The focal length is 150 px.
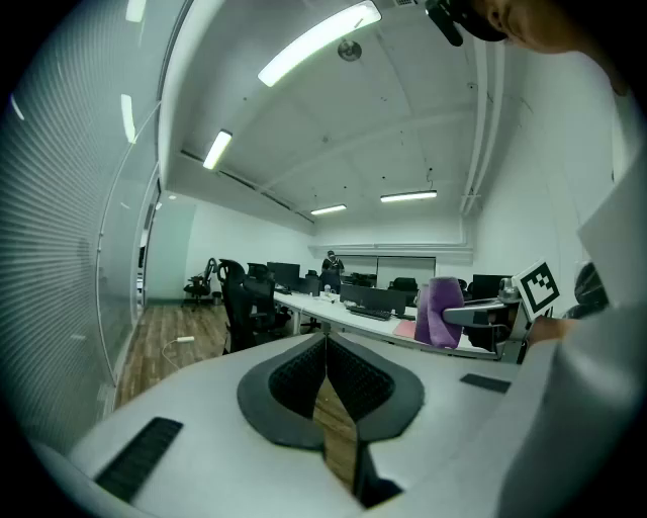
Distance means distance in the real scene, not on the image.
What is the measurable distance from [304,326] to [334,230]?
3601mm

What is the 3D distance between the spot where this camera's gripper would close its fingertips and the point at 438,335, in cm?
21.7

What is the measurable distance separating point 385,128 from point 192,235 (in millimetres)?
4394

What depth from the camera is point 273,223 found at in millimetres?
4702

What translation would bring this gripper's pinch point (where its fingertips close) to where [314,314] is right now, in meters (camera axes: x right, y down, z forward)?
(-0.103, 0.481, 1.315)

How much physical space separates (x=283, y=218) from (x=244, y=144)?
8.858 feet

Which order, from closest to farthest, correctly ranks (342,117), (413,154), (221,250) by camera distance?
(342,117) → (413,154) → (221,250)

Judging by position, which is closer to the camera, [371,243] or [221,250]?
[221,250]

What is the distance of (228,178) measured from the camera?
352.3 centimetres

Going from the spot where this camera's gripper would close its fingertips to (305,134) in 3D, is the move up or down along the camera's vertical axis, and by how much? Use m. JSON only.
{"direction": "up", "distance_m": 2.334}

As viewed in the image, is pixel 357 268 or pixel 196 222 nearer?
pixel 196 222

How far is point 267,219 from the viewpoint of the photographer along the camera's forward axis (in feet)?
14.901

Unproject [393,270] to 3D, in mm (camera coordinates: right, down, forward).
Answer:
(2130, 365, 4481)

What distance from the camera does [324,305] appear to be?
68.69 inches

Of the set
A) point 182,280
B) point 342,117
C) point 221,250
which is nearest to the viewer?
point 342,117

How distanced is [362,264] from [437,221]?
8.761 ft

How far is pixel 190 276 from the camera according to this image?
282.4cm

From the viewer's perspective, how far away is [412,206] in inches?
149.11

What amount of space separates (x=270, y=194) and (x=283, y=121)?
2.690 metres

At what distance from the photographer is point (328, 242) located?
218.97 inches

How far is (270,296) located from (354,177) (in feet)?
10.693

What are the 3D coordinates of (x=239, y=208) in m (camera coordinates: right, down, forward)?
(-2.373, -1.386, 3.808)

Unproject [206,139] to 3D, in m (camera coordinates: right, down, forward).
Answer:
(-2.466, -2.508, 2.222)

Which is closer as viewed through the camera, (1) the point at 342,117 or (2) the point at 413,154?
(1) the point at 342,117

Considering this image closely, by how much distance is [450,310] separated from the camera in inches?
7.81

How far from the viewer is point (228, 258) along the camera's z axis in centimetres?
357.5

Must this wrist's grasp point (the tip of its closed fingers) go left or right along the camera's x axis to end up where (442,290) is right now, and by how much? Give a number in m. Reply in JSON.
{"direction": "right", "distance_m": 0.193}
